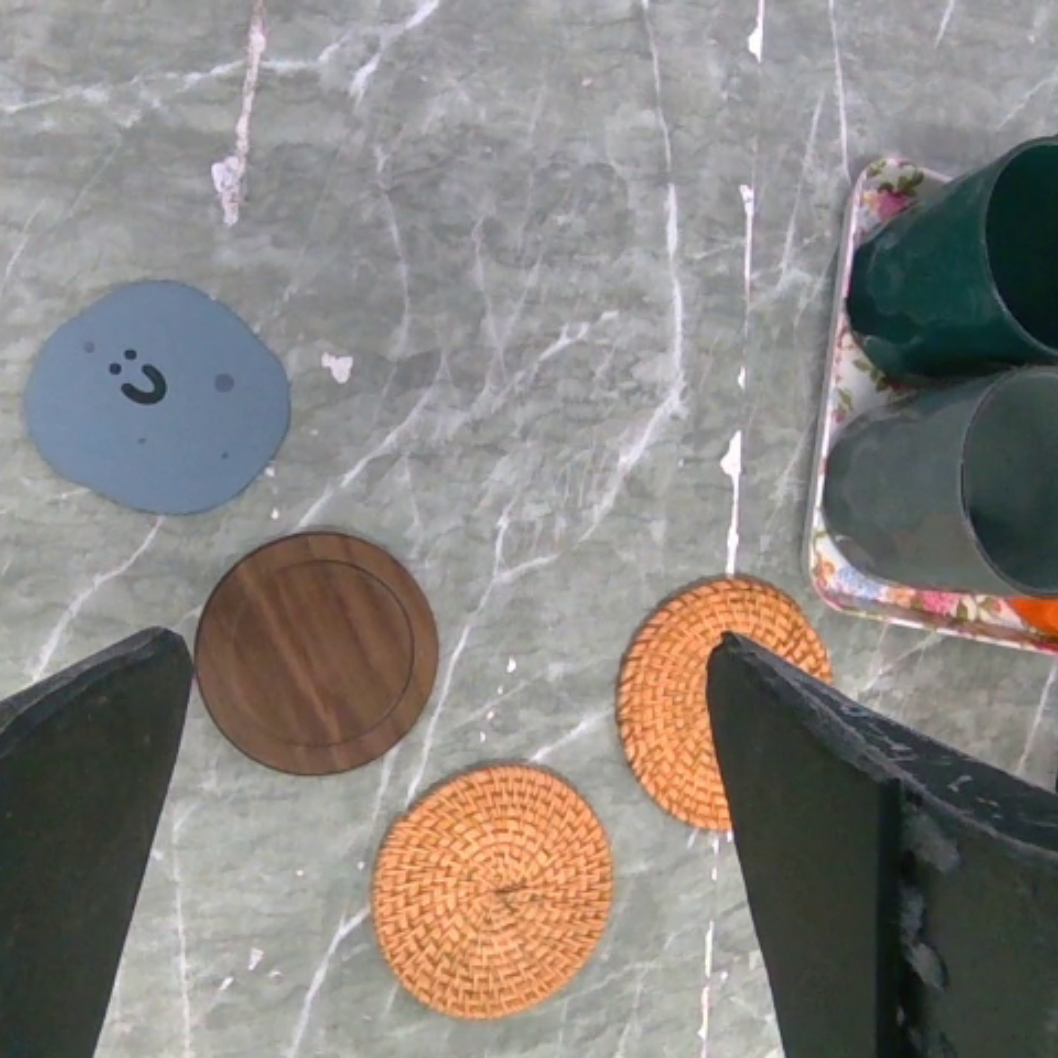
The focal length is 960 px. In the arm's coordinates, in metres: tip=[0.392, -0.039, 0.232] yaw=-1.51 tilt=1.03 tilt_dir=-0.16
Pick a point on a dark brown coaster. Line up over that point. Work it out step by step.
Dark brown coaster: pixel (318, 651)
Going straight down, the gripper lands at: (267, 637)
Offset right in the image ≈ 0.019 m
Offset up in the image ≈ -0.005 m
Image right, in the arm's axes = (cos(yaw), sin(yaw)) = (cos(-1.51), sin(-1.51)) = (0.061, -0.998)
Image up, in the arm's axes = (-sin(yaw), cos(yaw)) = (0.998, 0.061)
Move = offset right × image right + offset up × image up = 0.019 × (0.061, -0.998) + (-0.005) × (0.998, 0.061) = (-0.004, -0.019) m
Goal = tip + move = (0.392, -0.039) + (-0.004, -0.019) = (0.388, -0.058) m
Distance to move = √((-0.004)² + (-0.019)²) = 0.019 m
Lined up before moving (within 0.02 m)? 0.019 < 0.02, so yes
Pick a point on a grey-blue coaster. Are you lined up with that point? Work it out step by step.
Grey-blue coaster: pixel (157, 397)
Going straight down, the gripper lands at: (267, 637)
Offset right in the image ≈ -0.042 m
Offset up in the image ≈ 0.085 m
Image right, in the arm's axes = (cos(yaw), sin(yaw)) = (cos(-1.51), sin(-1.51)) = (0.061, -0.998)
Image up, in the arm's axes = (-sin(yaw), cos(yaw)) = (0.998, 0.061)
Move = offset right × image right + offset up × image up = -0.042 × (0.061, -0.998) + 0.085 × (0.998, 0.061) = (0.082, 0.047) m
Goal = tip + move = (0.392, -0.039) + (0.082, 0.047) = (0.474, 0.008) m
Distance to move = √(0.082² + 0.047²) = 0.095 m
Lined up (within 0.02 m)? 0.095 ≥ 0.02, so no
